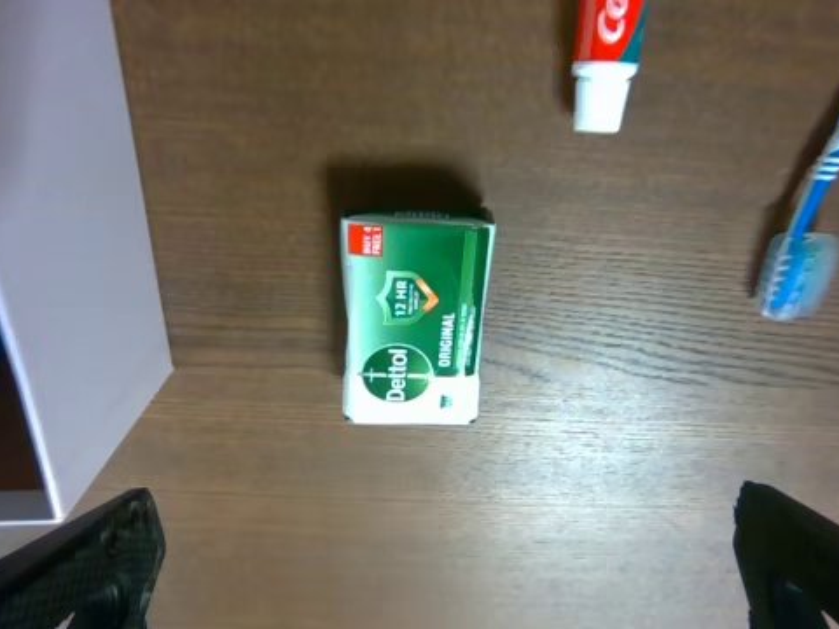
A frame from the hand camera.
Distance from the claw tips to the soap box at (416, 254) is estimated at 126 mm.
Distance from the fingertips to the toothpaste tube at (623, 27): 170 mm.
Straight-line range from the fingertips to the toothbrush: 213 mm.
